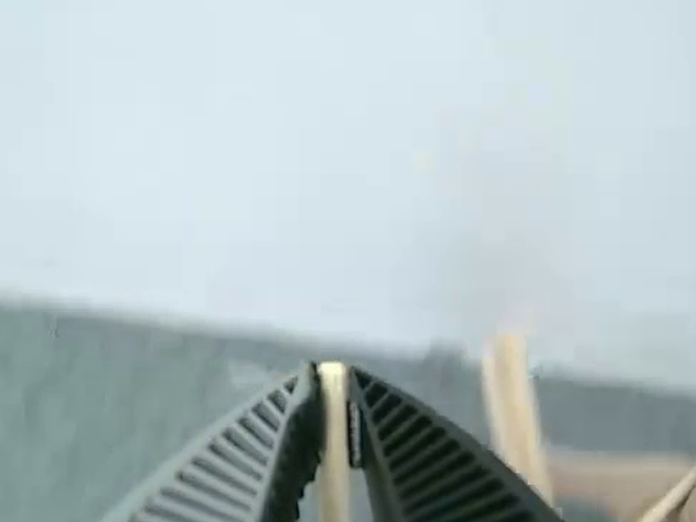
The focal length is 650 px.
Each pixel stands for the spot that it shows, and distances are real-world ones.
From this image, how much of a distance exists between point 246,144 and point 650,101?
24.3cm

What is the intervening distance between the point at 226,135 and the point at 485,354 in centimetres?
25.6

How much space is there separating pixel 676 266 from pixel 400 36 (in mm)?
250

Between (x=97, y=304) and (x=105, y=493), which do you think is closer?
(x=105, y=493)

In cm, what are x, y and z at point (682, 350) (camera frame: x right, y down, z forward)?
(25.6, 6.8, 48.5)

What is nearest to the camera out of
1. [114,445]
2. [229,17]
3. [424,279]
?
[229,17]

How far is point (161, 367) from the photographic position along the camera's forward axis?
0.472m

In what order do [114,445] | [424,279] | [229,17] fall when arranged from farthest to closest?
[424,279], [114,445], [229,17]

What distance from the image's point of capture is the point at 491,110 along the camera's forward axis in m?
0.380

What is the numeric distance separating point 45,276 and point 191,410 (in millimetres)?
166

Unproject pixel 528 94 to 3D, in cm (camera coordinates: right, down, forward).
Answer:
(10.4, -9.6, 37.0)

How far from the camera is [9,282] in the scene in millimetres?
514

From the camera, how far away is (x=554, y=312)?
1.571 ft

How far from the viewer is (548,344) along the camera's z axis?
0.499 metres

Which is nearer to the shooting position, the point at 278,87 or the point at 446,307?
the point at 278,87

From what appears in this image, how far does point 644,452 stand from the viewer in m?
0.451

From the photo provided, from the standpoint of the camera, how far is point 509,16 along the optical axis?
1.124 ft

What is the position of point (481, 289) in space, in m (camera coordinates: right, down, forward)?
(0.098, 0.021, 0.475)

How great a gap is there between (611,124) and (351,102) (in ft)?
0.506

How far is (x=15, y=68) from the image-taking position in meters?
0.395

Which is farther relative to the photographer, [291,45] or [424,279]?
[424,279]

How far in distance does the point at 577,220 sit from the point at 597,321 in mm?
97

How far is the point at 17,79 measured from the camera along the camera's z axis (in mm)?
400
